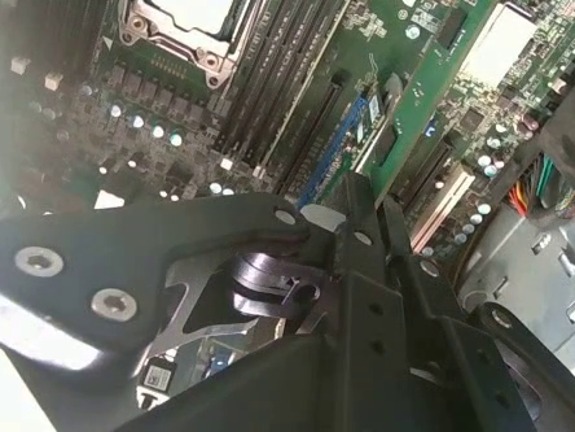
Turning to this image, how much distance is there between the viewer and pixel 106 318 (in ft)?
0.241

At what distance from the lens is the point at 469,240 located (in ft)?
1.170

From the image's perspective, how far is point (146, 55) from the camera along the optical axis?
323 millimetres

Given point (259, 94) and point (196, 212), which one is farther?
point (259, 94)

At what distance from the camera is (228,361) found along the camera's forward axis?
28.9 centimetres

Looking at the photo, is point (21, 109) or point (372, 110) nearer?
point (372, 110)

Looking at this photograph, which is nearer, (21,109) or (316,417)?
(316,417)

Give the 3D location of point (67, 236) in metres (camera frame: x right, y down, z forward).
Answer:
(-0.034, 0.003, 0.084)

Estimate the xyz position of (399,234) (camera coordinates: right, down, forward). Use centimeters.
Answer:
(3.2, 0.5, 14.3)

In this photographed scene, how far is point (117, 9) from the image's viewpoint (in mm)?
312

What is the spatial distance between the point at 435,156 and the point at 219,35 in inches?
5.99

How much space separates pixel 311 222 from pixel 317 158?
0.217 meters

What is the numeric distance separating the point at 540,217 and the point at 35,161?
320 millimetres

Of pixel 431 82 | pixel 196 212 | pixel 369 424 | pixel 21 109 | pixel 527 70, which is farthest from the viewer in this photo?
pixel 21 109

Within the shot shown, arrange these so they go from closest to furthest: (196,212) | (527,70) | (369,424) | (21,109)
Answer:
(369,424) → (196,212) → (527,70) → (21,109)

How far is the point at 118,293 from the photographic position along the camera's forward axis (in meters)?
0.078

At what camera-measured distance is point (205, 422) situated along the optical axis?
0.068 meters

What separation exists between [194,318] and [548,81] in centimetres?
28.4

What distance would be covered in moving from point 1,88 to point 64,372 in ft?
1.052

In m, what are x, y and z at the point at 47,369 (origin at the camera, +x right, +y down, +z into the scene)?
(-0.033, 0.021, 0.073)

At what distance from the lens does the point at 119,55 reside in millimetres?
325

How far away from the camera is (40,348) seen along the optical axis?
0.072 m
